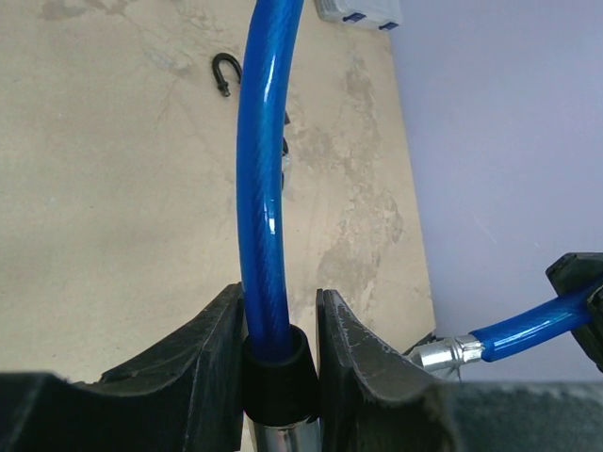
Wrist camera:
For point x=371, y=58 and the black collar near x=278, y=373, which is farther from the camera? point x=371, y=58
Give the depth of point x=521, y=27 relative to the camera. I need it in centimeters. 63.4 centimeters
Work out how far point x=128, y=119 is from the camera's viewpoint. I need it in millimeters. 309 millimeters
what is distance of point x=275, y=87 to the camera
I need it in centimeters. 9.8 centimeters
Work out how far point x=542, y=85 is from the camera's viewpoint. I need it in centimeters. 61.9 centimeters
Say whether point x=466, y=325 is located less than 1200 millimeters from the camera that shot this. yes
